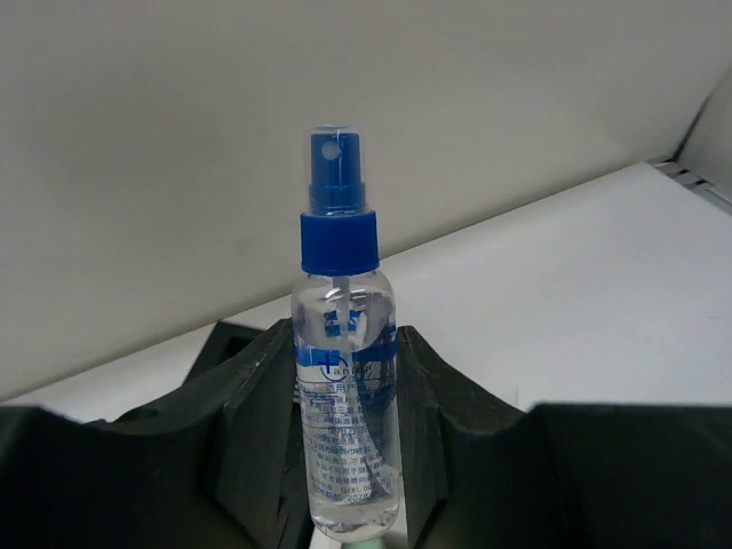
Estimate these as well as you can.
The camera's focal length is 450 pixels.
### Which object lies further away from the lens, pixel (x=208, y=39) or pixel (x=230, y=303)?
Pixel (x=230, y=303).

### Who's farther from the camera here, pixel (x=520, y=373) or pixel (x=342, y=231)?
Pixel (x=520, y=373).

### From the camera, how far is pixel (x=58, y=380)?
43.2 centimeters.

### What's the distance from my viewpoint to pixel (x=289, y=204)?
41.8 centimeters.

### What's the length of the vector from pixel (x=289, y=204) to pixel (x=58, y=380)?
28.5 centimeters.

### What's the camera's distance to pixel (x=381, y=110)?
39.2 centimeters.

